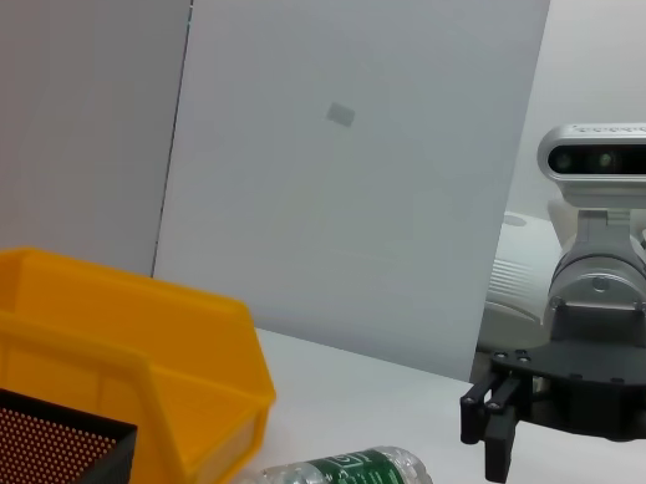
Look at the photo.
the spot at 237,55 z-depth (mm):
884
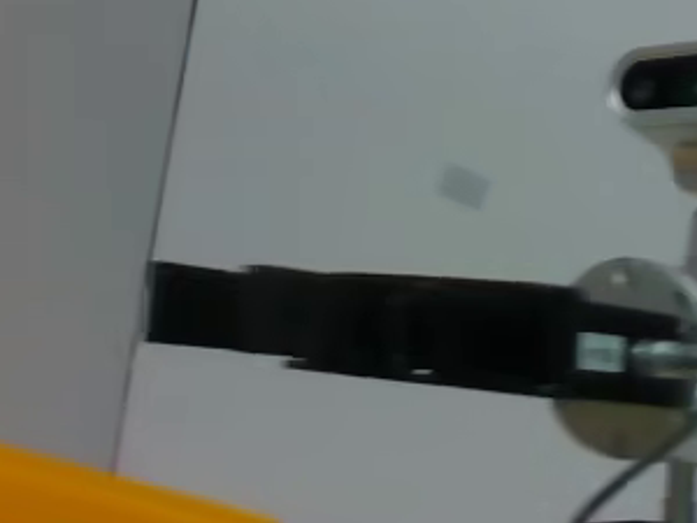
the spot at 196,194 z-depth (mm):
919
